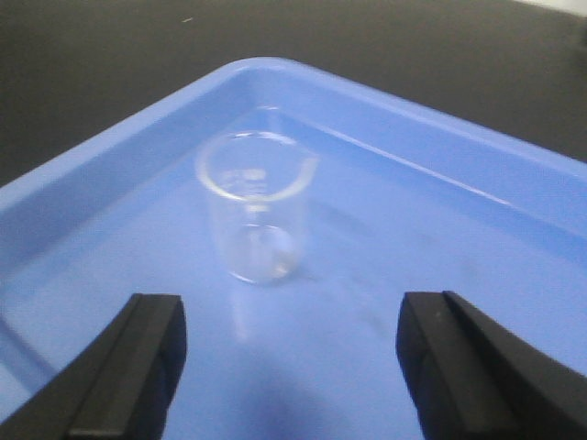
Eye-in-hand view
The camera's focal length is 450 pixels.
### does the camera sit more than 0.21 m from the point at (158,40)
yes

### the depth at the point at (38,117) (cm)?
roughly 32.3 cm

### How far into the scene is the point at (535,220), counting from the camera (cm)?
roughly 26.4 cm

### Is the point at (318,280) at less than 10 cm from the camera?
no

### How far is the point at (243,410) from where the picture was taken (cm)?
roughly 18.4 cm

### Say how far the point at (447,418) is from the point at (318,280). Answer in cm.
roughly 15.0 cm

